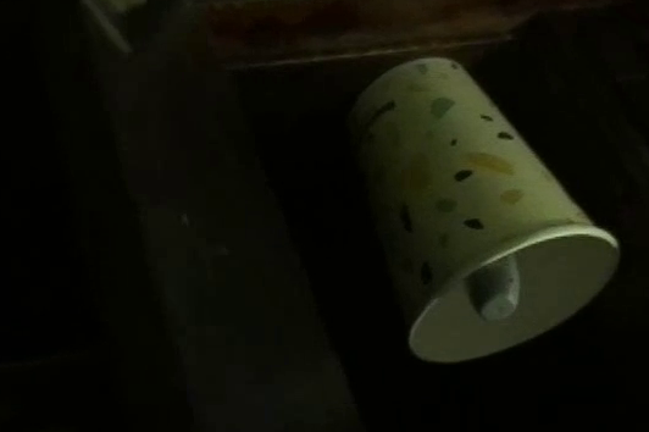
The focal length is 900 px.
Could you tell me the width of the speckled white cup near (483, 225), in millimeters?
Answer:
69 mm.
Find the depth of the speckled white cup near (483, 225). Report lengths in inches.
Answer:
12.7 in.
